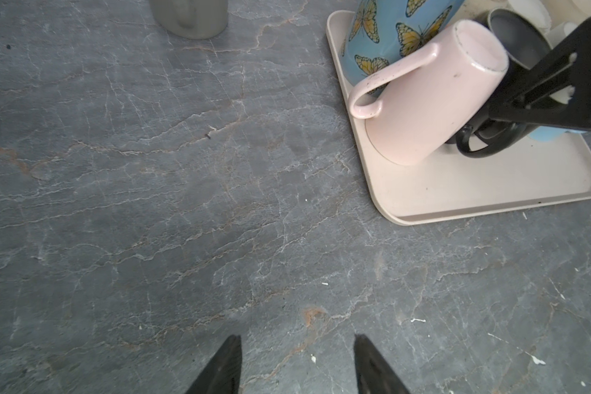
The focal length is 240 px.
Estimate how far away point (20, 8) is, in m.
0.209
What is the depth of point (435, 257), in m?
0.238
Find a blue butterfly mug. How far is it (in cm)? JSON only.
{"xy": [383, 32], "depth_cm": 22.2}
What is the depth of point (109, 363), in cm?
15.1
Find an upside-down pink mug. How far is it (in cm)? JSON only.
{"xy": [438, 98], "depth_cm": 19.2}
